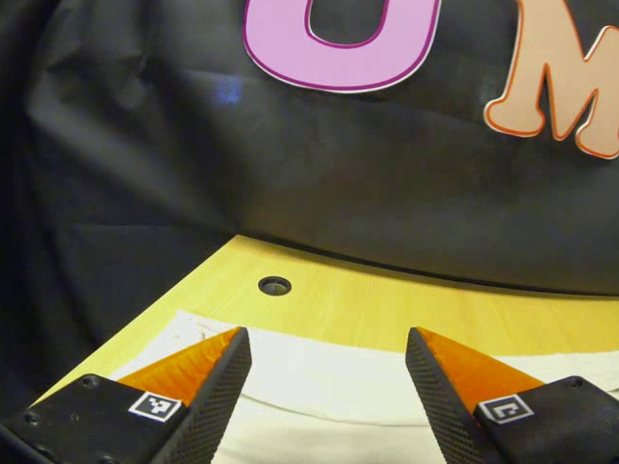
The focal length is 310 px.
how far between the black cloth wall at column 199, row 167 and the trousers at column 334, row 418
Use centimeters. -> 45.4cm
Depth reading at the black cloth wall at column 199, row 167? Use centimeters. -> 48.4cm
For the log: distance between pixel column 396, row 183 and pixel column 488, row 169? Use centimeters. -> 13.7cm
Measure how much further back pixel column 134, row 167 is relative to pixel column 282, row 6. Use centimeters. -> 16.7cm
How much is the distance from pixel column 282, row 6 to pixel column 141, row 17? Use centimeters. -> 22.3cm
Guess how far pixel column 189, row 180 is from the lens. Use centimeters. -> 50.0cm
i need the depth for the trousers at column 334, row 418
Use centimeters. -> 27.6cm
